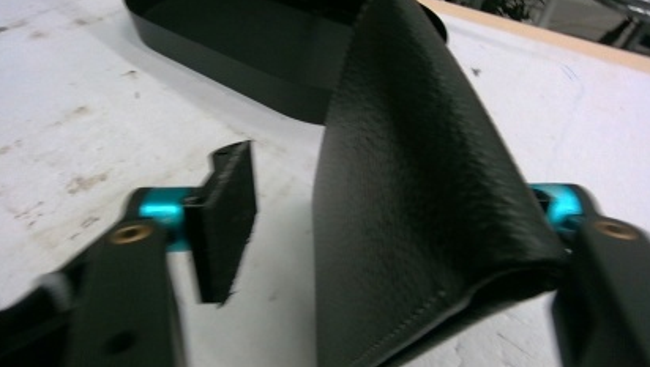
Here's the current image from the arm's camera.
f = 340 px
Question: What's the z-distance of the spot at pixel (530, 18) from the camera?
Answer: About 63.0 inches.

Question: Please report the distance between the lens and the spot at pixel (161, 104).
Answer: The depth is 9.7 inches.

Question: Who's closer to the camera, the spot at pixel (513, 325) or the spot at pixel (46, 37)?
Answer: The spot at pixel (513, 325), I think.

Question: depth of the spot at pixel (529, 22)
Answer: 61.9 inches, roughly.

